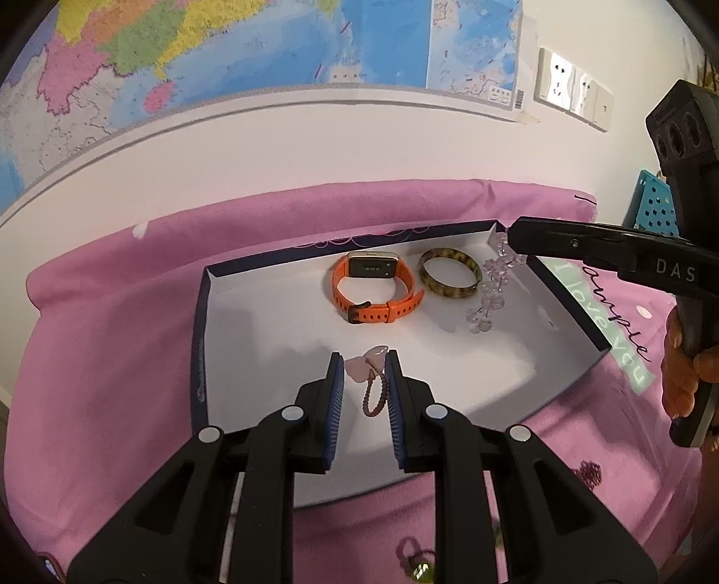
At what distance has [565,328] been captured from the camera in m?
0.203

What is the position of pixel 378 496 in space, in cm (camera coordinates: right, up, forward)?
(0.9, -11.3, 12.1)

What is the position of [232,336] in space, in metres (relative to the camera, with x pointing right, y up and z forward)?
(-0.096, -0.034, 0.186)

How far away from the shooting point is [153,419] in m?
0.133

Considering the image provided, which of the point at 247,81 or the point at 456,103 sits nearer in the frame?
the point at 247,81

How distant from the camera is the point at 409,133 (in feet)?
0.892

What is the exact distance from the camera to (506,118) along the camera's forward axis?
278mm

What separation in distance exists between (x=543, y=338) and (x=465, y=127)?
0.255 metres

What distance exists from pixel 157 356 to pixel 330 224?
21.5 centimetres

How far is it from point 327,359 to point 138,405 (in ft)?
0.491

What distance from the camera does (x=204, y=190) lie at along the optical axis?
24.6 cm

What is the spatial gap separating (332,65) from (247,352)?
0.869ft

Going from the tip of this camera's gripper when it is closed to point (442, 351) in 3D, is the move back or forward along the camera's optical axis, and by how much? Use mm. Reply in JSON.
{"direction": "forward", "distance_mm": 60}

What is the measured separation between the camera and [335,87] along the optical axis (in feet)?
0.711

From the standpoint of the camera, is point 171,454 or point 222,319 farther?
point 222,319

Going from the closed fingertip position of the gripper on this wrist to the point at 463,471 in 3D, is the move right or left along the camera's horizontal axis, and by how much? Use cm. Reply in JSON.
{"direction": "right", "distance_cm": 2.5}

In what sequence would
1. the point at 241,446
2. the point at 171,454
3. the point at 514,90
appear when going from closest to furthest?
the point at 241,446, the point at 171,454, the point at 514,90

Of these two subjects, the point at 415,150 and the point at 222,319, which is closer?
the point at 222,319

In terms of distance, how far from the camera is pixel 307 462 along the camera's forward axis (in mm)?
64

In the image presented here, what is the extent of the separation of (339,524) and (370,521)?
0.65 inches

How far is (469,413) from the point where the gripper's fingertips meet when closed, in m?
0.087

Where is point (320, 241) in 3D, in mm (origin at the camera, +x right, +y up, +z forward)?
(-35, 41, 228)

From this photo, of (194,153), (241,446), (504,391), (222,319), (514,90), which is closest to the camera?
(241,446)

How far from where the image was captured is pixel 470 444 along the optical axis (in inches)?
2.44

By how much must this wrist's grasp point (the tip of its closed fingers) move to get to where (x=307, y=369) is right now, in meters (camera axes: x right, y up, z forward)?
(-0.036, -0.017, 0.044)

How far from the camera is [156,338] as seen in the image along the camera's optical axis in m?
0.178

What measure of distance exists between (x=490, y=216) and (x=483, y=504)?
0.372m
